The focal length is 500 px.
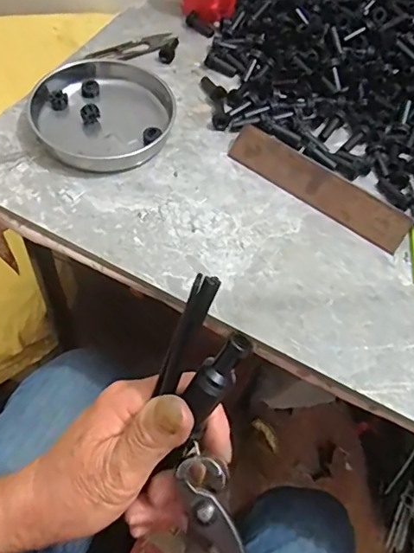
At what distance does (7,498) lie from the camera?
0.263m

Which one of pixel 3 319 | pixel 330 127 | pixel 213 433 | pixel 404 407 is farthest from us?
pixel 3 319

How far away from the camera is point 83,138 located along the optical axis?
1.655 feet

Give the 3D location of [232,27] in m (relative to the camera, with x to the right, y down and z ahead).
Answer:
(0.032, -0.311, 0.599)

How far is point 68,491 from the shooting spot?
0.253m

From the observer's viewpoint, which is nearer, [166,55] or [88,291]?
[166,55]

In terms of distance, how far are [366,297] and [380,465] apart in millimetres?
858

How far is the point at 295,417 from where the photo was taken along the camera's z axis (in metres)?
1.203

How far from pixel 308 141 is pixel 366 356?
0.222 metres

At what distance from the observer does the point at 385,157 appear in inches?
20.01

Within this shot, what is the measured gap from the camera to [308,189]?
47.4 centimetres

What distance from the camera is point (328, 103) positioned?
539 millimetres

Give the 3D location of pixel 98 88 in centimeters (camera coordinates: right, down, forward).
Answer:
(-11.8, -20.4, 52.3)

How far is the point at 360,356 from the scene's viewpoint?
0.400 metres

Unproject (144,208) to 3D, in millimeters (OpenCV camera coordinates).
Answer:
(-58, -63, 453)

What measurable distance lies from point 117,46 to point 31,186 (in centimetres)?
22.9

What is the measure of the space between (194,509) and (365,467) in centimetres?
101.4

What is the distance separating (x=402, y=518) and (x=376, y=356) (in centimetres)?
86.9

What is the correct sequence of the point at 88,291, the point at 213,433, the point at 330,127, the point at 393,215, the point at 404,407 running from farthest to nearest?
the point at 88,291 → the point at 330,127 → the point at 393,215 → the point at 404,407 → the point at 213,433

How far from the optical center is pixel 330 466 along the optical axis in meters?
1.162

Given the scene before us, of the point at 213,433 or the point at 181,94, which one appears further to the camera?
the point at 181,94

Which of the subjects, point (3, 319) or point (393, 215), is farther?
point (3, 319)

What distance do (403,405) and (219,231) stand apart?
20.4 cm
